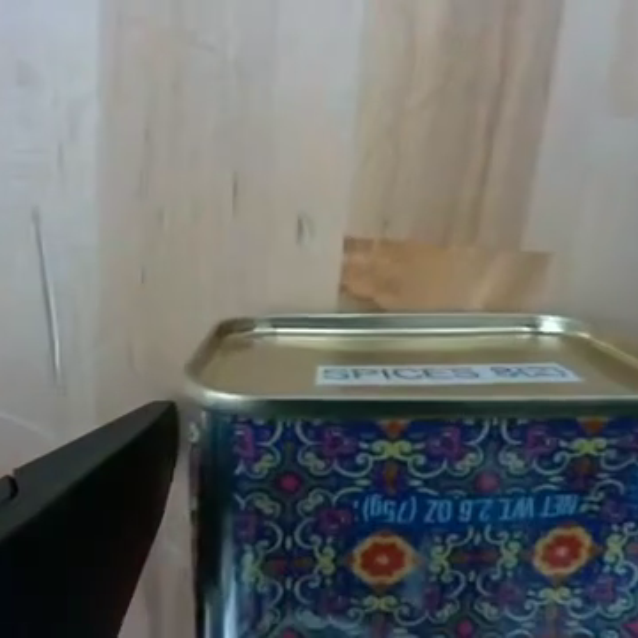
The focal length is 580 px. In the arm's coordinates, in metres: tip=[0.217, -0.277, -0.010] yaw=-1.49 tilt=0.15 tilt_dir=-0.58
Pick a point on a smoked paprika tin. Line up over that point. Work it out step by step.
Smoked paprika tin: at (447, 458)
Spot straight below the gripper: (380, 424)
Error right in the picture ≈ 0.001 m
Error up in the picture ≈ 0.012 m, after correcting for the viewing angle (in raw pixels, the point is below the landing spot)
Picture right, in the arm's axes = (cos(yaw), sin(yaw)) = (cos(-1.49), sin(-1.49)) = (0.081, -0.997)
Picture up, in the arm's axes = (-sin(yaw), cos(yaw)) = (0.997, 0.081)
Move = error right × picture right + error up × picture up = 0.001 × (0.081, -0.997) + 0.012 × (0.997, 0.081) = (0.012, 0.000) m
Goal = tip + move = (0.217, -0.277) + (0.012, 0.000) = (0.229, -0.277) m
Length of the move = √(0.012² + 0.000²) = 0.012 m
Lined up to begin with (within 0.02 m)? 0.012 < 0.02, so yes
